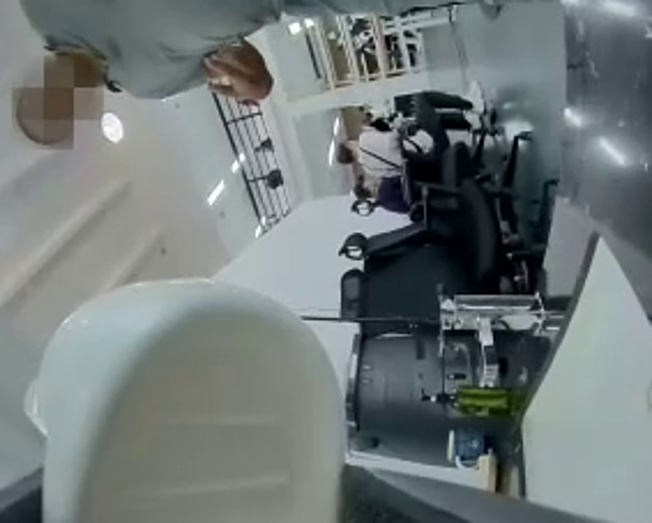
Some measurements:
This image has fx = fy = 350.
Which is nearer to us in this shot, the spot at (160, 157) or the spot at (415, 342)? Reply in plain English. The spot at (415, 342), I think.
The spot at (475, 355) or the spot at (275, 132): which one is nearer the camera? Reply in plain English. It's the spot at (475, 355).
Could you estimate how far the spot at (503, 429) is from the camera? Reply in plain English. Close to 0.77 metres.
Does the camera see the spot at (402, 270) from a shorter distance than the spot at (116, 150)? Answer yes or no. Yes.
Not the pixel distance, the real one: how far is the spot at (415, 342) from the spot at (275, 132)? Reply in plain English. I get 5.30 metres.
